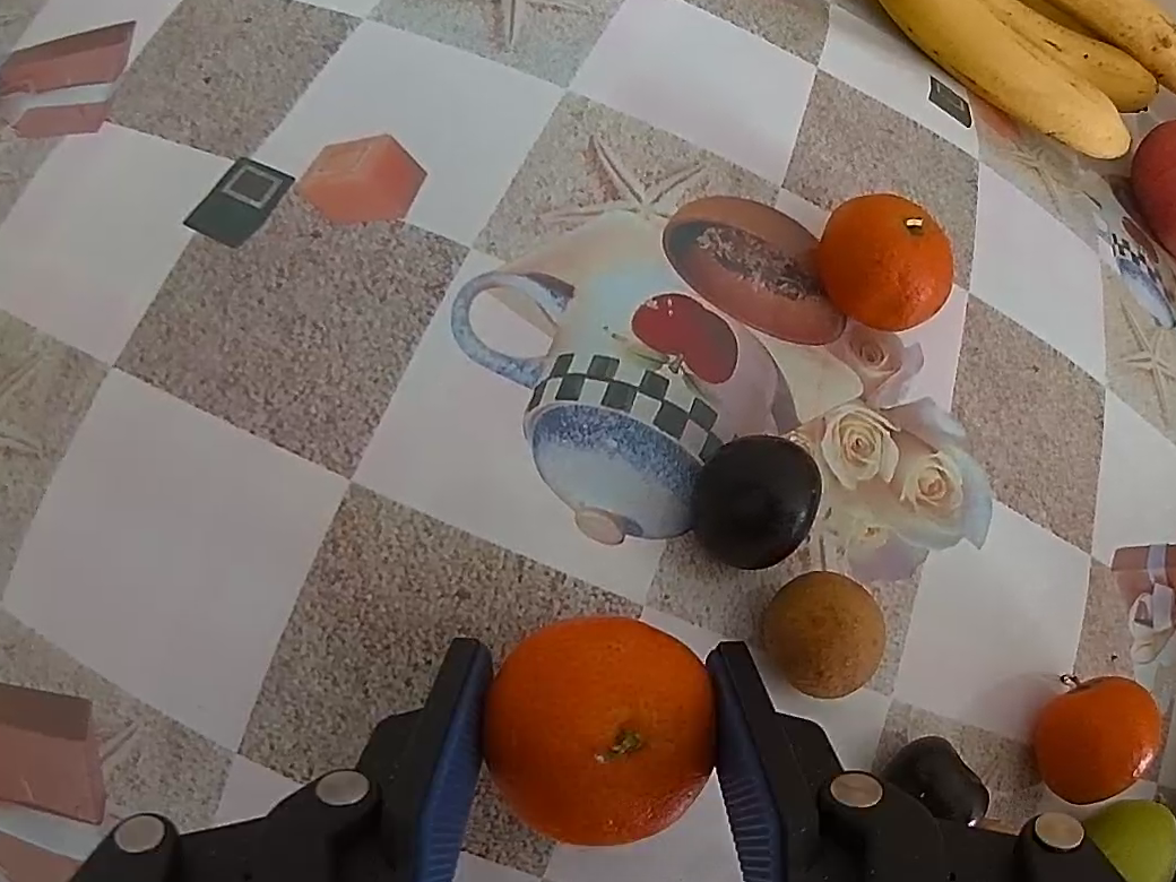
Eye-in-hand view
Between the mandarin and the brown round fruit at pixel x=824, y=634, which one is actually smaller? Return JSON.

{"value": "brown round fruit"}

To bring the brown round fruit at pixel x=824, y=634 to the mandarin, should the robot move it toward the left or the right side of the image? Return JSON.

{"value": "left"}

The dark plum at pixel x=760, y=504 needs to end up where the mandarin at pixel x=602, y=731 is; how far left/right, up/down and forward/back should it go by the camera's axes? Report lengths in cm. A rough figure will do. Count left and up and forward as positive. Return JSON.

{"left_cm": 3, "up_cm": -3, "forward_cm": -3}

